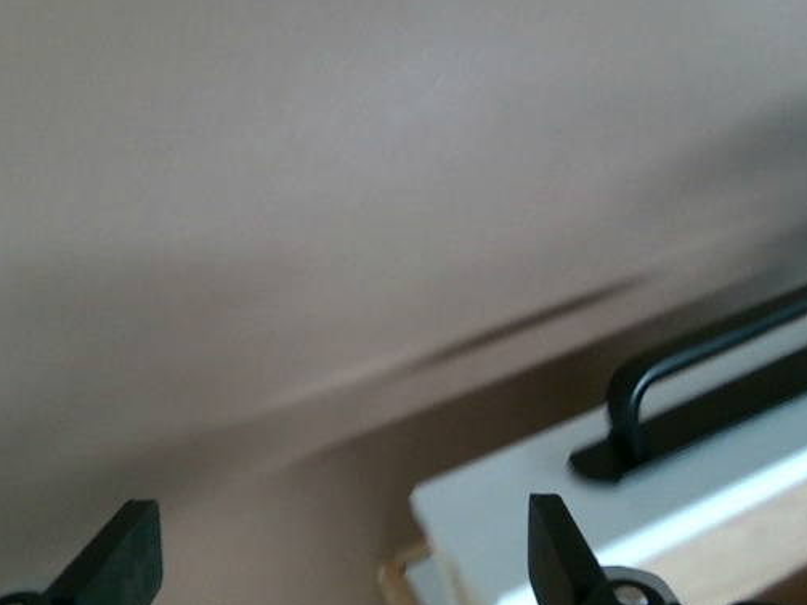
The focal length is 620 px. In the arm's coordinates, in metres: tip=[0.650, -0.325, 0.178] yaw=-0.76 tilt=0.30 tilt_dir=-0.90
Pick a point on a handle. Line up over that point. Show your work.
Handle: pixel (632, 379)
Spot straight below the gripper: (271, 348)
Offset right in the picture ≈ 0.116 m
Offset up in the picture ≈ 0.013 m (as if seen from straight overhead; perspective puts the point's pixel below the landing spot)
Picture right, in the arm's axes = (cos(yaw), sin(yaw)) = (cos(-0.76), sin(-0.76)) = (0.725, -0.689)
Picture up, in the arm's axes = (-sin(yaw), cos(yaw)) = (0.689, 0.725)
Move = offset right × picture right + offset up × picture up = 0.116 × (0.725, -0.689) + 0.013 × (0.689, 0.725) = (0.093, -0.070) m
Target = tip + move = (0.650, -0.325) + (0.093, -0.070) = (0.743, -0.395) m
Length of the move = √(0.093² + (-0.070)²) = 0.116 m
Lined up already (within 0.02 m)? 0.116 ≥ 0.02, so no
